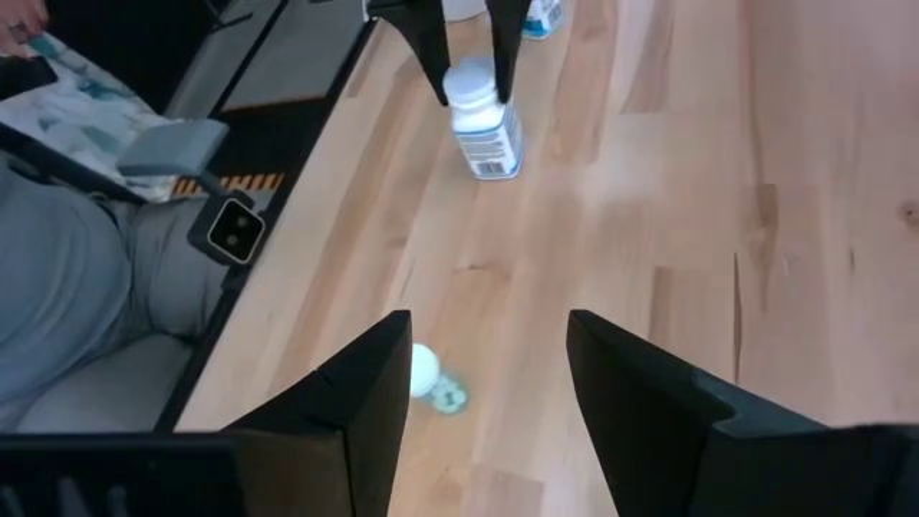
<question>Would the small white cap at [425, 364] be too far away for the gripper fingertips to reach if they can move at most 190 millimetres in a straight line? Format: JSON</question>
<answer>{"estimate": false}</answer>
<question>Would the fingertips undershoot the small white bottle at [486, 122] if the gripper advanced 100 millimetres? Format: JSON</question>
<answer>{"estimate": true}</answer>
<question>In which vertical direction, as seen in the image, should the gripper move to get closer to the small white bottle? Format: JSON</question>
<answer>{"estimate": "up"}</answer>
